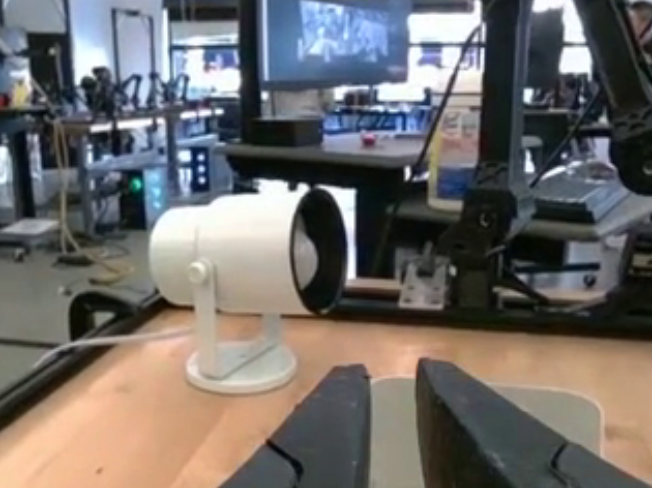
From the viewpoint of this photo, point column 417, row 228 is 1.07 m away.
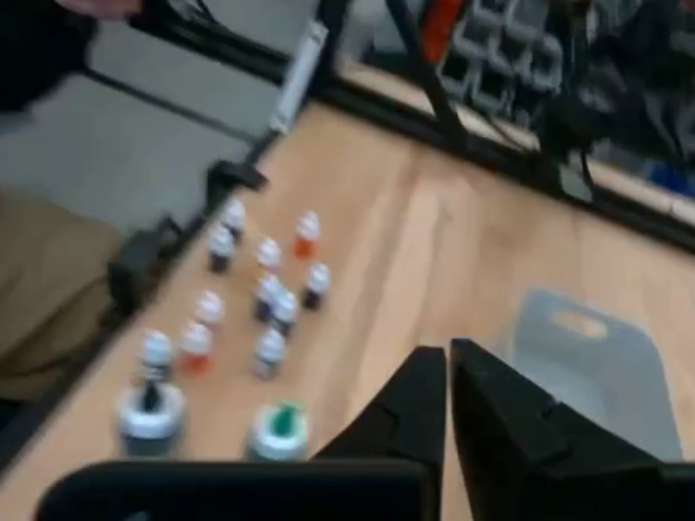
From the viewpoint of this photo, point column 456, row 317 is 0.51 m away.
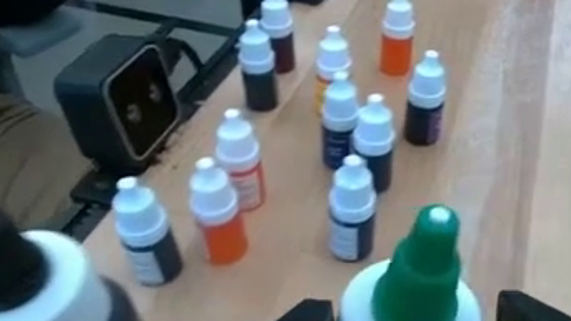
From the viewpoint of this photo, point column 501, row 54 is 0.34 m away.
